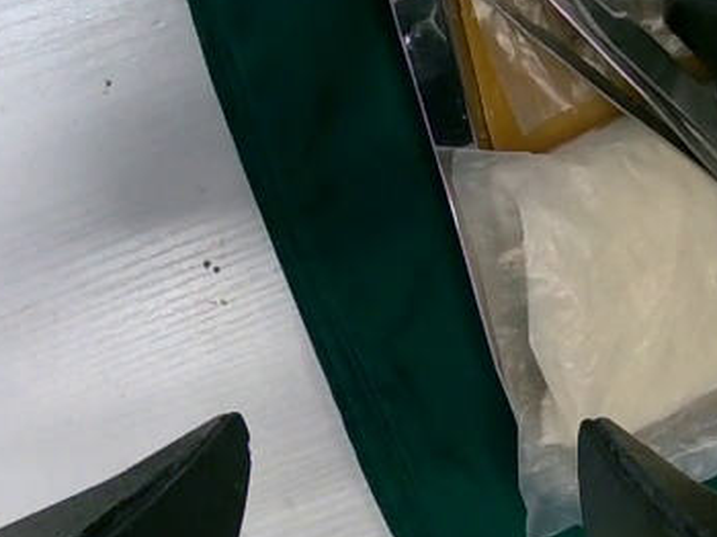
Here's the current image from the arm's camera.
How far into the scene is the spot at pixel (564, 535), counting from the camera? 26.4 centimeters
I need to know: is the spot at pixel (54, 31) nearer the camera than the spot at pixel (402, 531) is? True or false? True
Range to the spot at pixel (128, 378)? 23.0 centimeters
